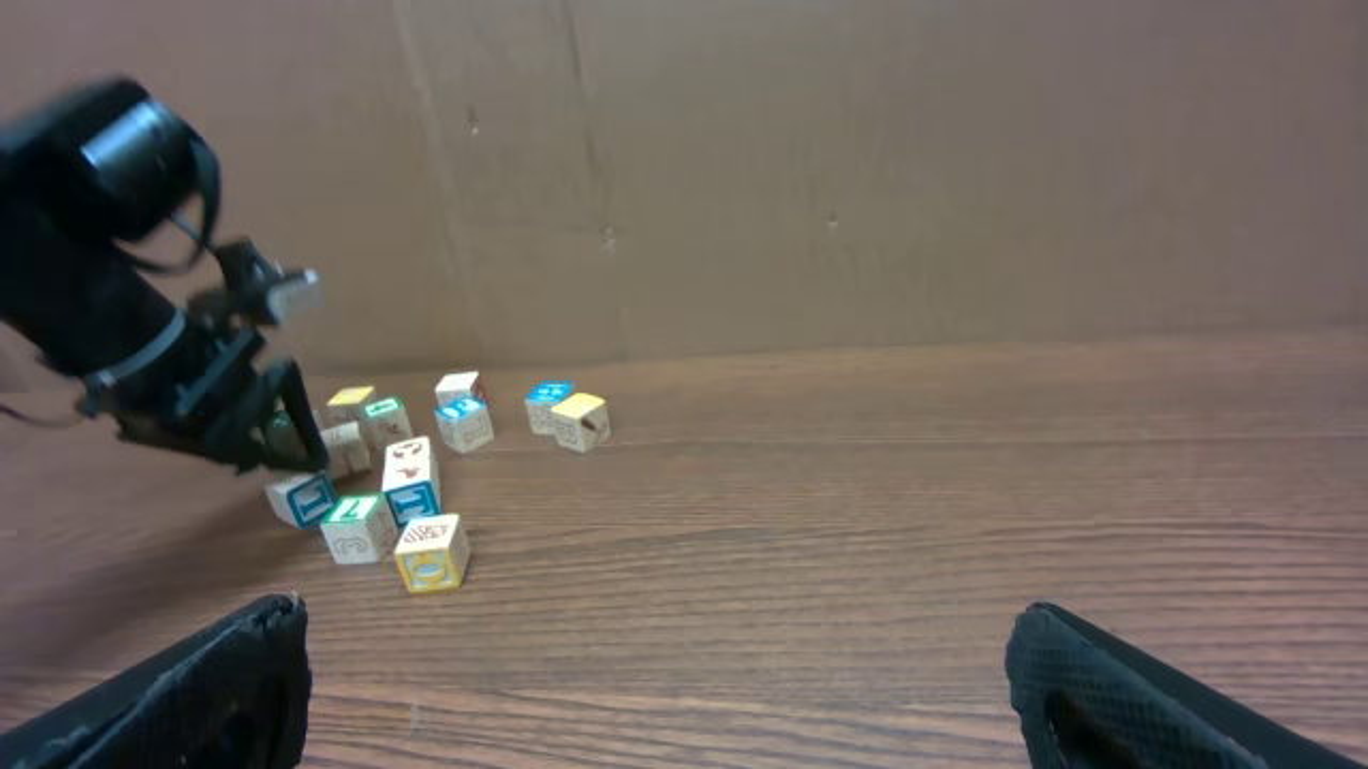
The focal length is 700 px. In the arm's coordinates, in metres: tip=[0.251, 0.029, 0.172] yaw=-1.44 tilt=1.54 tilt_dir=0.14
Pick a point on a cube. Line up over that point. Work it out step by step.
Cube: pixel (582, 413)
Where the gripper would land: below the picture
Offset right in the picture ≈ -0.092 m
Offset up in the picture ≈ 0.369 m
Picture right, in the arm's axes = (cos(yaw), sin(yaw)) = (cos(-1.44), sin(-1.44)) = (0.130, -0.991)
Picture up, in the arm's axes = (-sin(yaw), cos(yaw)) = (0.991, 0.130)
Move = offset right × picture right + offset up × picture up = -0.092 × (0.130, -0.991) + 0.369 × (0.991, 0.130) = (0.354, 0.139) m
Target = tip + move = (0.251, 0.029) + (0.354, 0.139) = (0.605, 0.168) m
Length of the move = √(0.354² + 0.139²) = 0.380 m
Already lined up (within 0.02 m)? 0.380 ≥ 0.02, so no
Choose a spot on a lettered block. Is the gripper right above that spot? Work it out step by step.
Lettered block: pixel (302, 494)
Where the gripper would land: below the picture
Offset right in the picture ≈ -0.273 m
Offset up in the picture ≈ 0.305 m
Picture right, in the arm's axes = (cos(yaw), sin(yaw)) = (cos(-1.44), sin(-1.44)) = (0.130, -0.991)
Picture up, in the arm's axes = (-sin(yaw), cos(yaw)) = (0.991, 0.130)
Move = offset right × picture right + offset up × picture up = -0.273 × (0.130, -0.991) + 0.305 × (0.991, 0.130) = (0.267, 0.310) m
Target = tip + move = (0.251, 0.029) + (0.267, 0.310) = (0.518, 0.339) m
Length of the move = √(0.267² + 0.310²) = 0.409 m
Lined up (within 0.02 m)? 0.409 ≥ 0.02, so no
